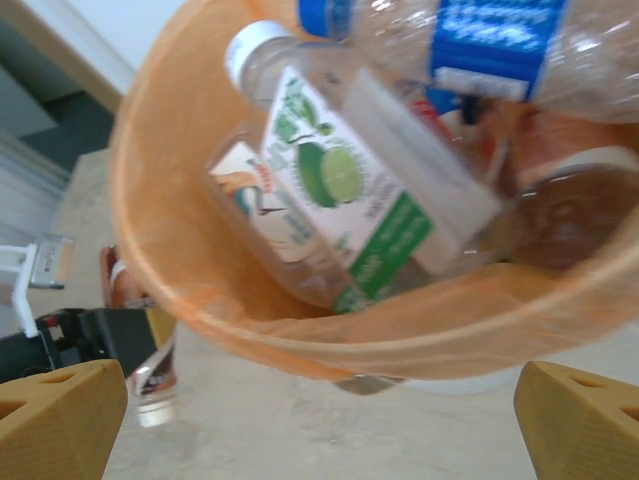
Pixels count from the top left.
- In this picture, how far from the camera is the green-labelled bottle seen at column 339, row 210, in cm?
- 16.5 cm
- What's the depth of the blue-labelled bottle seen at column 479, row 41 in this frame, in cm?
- 14.2 cm
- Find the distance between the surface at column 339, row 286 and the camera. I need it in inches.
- 8.1 in
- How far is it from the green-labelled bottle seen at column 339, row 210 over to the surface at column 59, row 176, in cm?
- 85.6 cm
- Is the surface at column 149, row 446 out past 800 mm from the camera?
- no
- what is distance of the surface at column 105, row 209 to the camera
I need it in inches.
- 27.7 in
